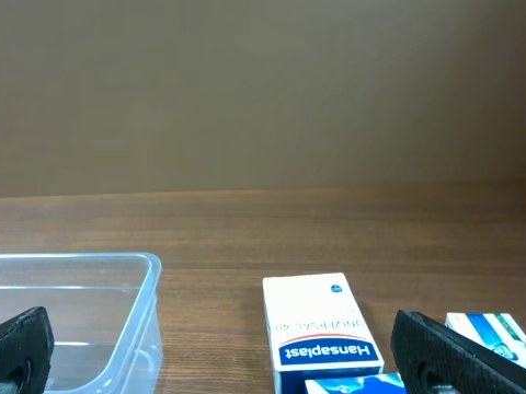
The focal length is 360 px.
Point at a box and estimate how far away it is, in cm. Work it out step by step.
Pixel: (320, 339)
Opposite edges: (269, 337), (366, 325)
Apparent span = √((366 - 269)² + (337 - 325)²) = 98 px
True span ≈ 8.0 cm
Distance = focal length · true span / apparent span = 360 · 8.0 / 98 = 29.4 cm
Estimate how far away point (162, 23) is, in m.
0.523
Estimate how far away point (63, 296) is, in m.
0.310
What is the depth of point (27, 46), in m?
0.547
